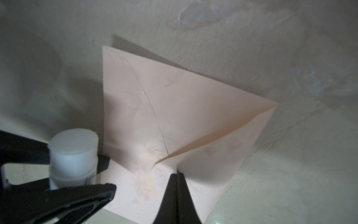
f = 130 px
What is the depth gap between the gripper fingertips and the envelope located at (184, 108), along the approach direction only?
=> 2.0 centimetres.
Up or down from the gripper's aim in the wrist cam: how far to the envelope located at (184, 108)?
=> 4.8 centimetres up.
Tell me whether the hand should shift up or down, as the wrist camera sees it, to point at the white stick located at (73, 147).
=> Up.
